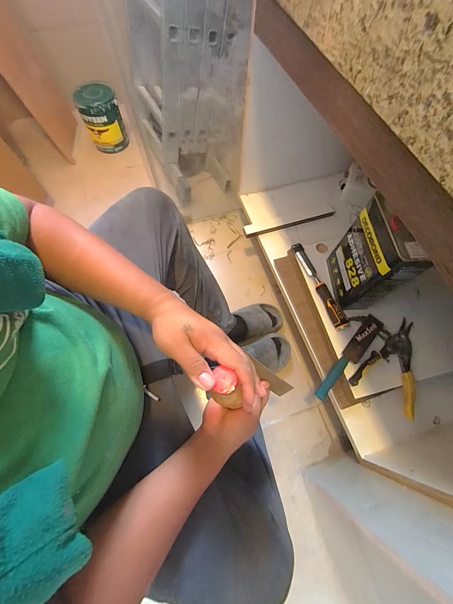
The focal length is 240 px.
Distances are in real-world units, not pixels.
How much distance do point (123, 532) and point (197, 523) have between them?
0.11m

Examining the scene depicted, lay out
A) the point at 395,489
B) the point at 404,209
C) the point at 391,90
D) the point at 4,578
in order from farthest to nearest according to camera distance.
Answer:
the point at 395,489 > the point at 404,209 > the point at 391,90 > the point at 4,578

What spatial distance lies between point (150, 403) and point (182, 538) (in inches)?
7.42

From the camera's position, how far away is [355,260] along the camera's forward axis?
0.56 meters

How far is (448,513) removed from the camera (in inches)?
13.13

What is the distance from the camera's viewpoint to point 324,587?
597mm

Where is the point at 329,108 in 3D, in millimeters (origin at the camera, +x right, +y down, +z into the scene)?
(156, -293, 362)

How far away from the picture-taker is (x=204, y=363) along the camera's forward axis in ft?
0.83

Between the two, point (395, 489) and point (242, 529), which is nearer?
point (242, 529)

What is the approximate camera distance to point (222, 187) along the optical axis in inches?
44.28

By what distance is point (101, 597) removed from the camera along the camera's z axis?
0.24 meters

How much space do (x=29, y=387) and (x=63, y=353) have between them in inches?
1.70

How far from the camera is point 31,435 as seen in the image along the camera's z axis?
0.669ft

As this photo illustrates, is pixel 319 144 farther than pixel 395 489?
Yes

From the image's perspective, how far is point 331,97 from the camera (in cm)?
35.3

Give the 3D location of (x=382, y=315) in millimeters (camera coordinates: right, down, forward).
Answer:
(435, 37, 669)

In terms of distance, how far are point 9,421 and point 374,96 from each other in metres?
0.46

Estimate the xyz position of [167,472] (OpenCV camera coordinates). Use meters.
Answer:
(-0.084, 0.242, 0.339)

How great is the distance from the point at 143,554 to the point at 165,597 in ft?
0.41

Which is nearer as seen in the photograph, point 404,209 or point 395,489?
point 404,209

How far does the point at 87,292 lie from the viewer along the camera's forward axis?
0.32 meters

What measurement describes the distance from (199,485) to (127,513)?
0.304 feet

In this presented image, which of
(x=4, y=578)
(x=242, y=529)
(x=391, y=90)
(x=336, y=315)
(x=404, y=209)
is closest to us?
(x=4, y=578)
